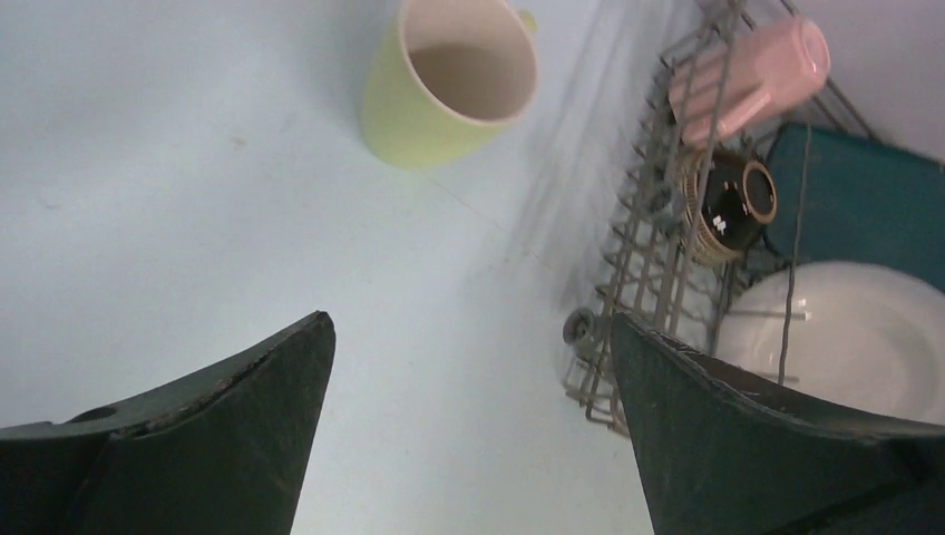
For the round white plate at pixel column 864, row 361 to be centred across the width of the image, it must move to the left.
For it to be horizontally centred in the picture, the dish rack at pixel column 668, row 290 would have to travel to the left.
